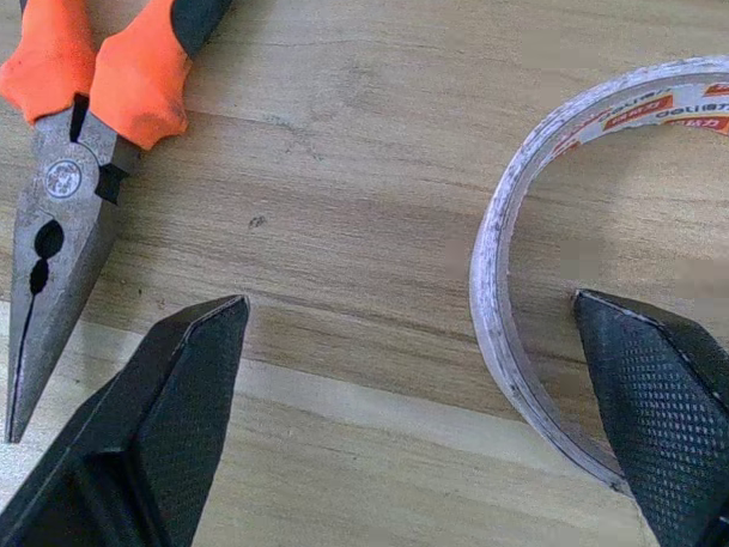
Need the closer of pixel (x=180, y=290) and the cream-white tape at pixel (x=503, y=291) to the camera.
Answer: the cream-white tape at pixel (x=503, y=291)
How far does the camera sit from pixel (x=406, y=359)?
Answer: 11.3 cm
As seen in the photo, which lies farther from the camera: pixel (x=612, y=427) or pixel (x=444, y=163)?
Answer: pixel (x=444, y=163)
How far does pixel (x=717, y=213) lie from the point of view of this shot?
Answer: 11.0 cm
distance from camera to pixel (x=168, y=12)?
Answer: 11.2 cm
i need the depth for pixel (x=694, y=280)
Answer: 10.7 cm
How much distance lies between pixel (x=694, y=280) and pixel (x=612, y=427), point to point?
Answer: 4.5 cm
